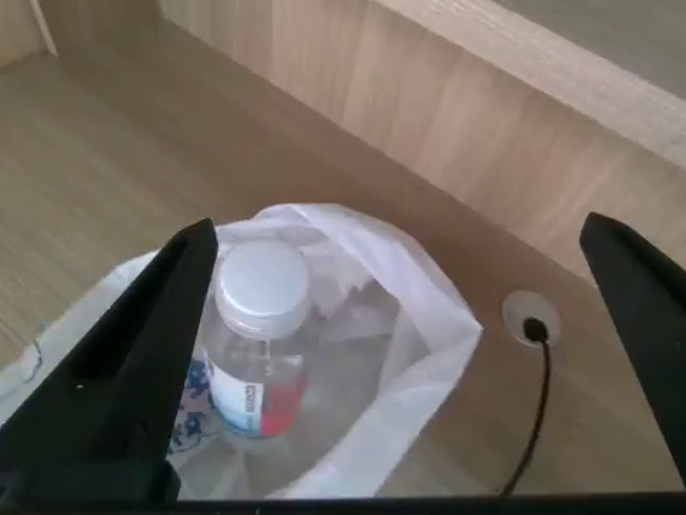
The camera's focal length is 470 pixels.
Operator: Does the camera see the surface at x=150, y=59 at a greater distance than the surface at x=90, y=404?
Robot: yes
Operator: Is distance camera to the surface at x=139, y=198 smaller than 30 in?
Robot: yes
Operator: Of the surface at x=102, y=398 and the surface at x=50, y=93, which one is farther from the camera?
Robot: the surface at x=50, y=93
